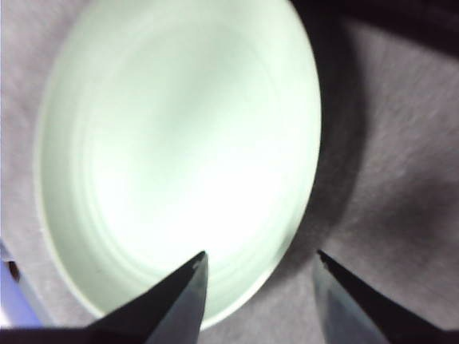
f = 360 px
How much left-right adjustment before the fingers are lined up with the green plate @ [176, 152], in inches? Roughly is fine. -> 2 in to the left, roughly.
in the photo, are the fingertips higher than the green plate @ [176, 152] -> No.
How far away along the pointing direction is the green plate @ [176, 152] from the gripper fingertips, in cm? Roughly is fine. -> Roughly 10 cm.
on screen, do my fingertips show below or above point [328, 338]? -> In the shot, the fingertips are above point [328, 338].
